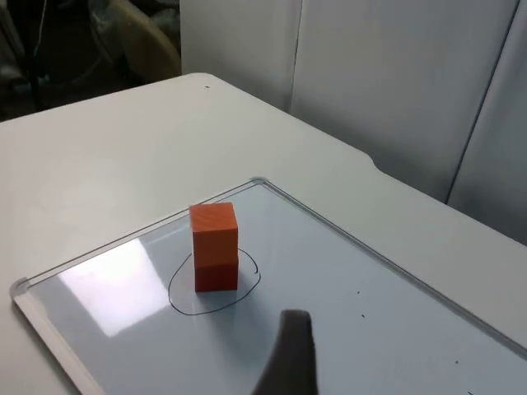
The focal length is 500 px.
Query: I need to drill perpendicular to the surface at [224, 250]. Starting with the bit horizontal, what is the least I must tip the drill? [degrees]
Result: 5 deg.
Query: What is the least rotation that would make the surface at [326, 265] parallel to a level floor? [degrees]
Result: 0 deg.
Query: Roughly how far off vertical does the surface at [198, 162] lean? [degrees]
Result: 90 deg.
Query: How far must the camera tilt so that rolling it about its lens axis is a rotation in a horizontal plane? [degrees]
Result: 56 deg.
